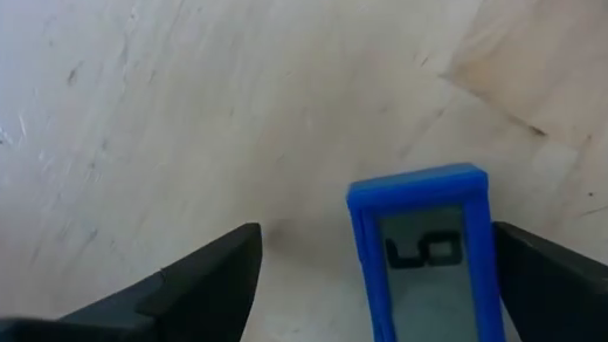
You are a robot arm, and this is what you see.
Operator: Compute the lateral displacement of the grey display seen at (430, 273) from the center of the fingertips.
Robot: 1.1 centimetres to the right.
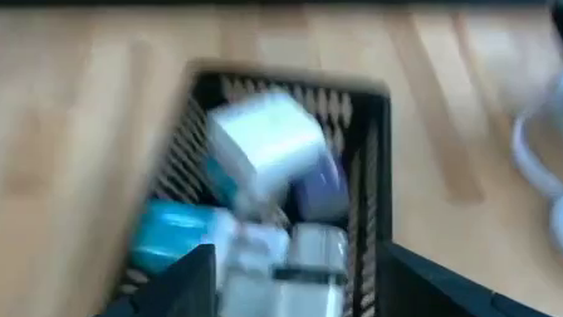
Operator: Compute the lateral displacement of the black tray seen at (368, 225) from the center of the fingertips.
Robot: 3.7 centimetres to the right.
